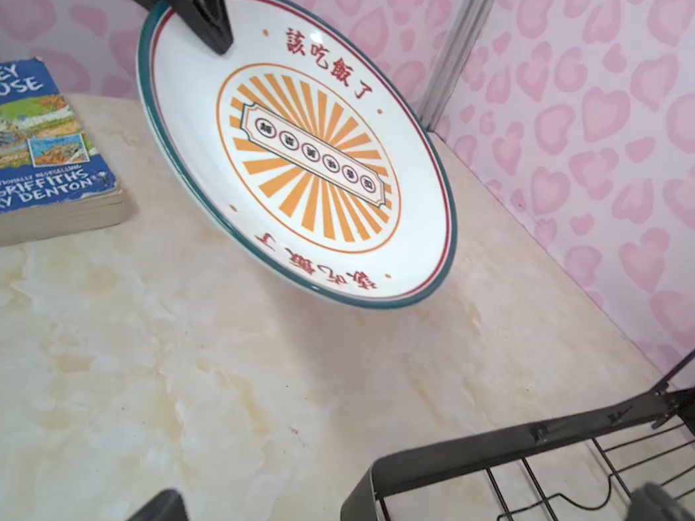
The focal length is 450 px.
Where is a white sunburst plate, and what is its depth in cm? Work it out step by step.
Pixel: (290, 136)
Endpoints: (206, 45), (432, 292)
Span in the image = √((432 - 206)² + (292 - 45)²) = 335 px
Physical span ≈ 17.2 cm
Distance from the camera = focal length · physical span / span in the image = 450 · 17.2 / 335 = 23.1 cm
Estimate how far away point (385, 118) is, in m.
0.317
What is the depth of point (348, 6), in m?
0.681
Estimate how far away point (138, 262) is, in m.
0.368
